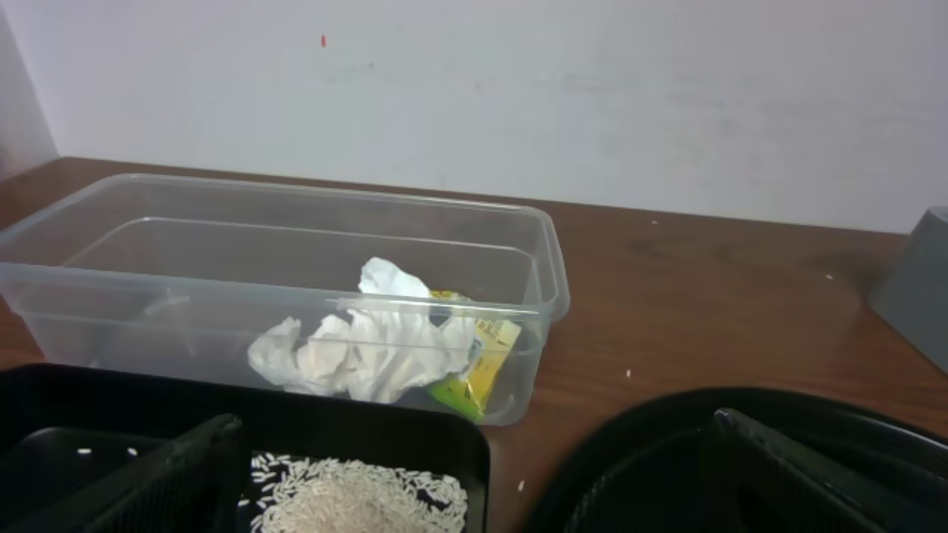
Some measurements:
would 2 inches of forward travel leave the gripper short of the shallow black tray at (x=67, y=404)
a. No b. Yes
b.
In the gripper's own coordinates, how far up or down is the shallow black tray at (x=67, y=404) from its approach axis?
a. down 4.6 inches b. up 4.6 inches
a.
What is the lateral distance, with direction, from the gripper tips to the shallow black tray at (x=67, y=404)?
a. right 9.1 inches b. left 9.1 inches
b.
